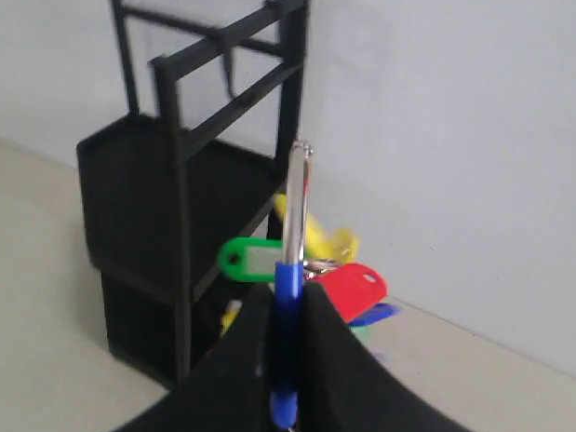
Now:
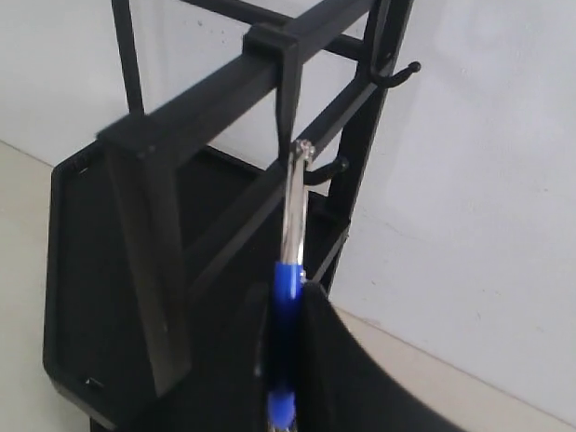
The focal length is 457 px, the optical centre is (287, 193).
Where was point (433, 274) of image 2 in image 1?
[351, 217]
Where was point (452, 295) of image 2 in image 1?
[367, 233]
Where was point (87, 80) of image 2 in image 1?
[90, 89]
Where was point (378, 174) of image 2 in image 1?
[306, 143]
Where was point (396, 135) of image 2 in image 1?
[315, 113]
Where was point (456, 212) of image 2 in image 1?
[359, 166]
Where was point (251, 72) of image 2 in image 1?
[208, 45]
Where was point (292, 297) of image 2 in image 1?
on the gripper
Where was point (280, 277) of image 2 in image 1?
on the gripper
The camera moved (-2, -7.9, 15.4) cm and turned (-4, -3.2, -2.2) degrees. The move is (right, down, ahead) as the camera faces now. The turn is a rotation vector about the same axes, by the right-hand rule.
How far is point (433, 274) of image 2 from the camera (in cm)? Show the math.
In image 1: (351, 217)
Lens distortion: small
Corrected for the turn = (351, 217) rotated by (4, 3.2, 2.2) degrees = (377, 188)
Disparity in y = 188 - 274 = -86 px
Pixels from centre = 188 - 193 = -5 px
Depth = (focal length * move down - pixels from centre * move ahead) / disparity = (457 * (-7.9) - (-5) * 15.4) / (-86) = (-3610.3 - (-77)) / (-86) = -3533.3 / (-86) = 41.1 cm
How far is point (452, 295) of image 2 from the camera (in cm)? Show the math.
In image 1: (367, 233)
Lens distortion: small
Corrected for the turn = (367, 233) rotated by (4, 3.2, 2.2) degrees = (392, 205)
Disparity in y = 205 - 295 = -90 px
Pixels from centre = 205 - 193 = 12 px
Depth = (focal length * move down - pixels from centre * move ahead) / disparity = (457 * (-7.9) - 12 * 15.4) / (-90) = (-3610.3 - 184.8) / (-90) = -3795.1 / (-90) = 42.2 cm
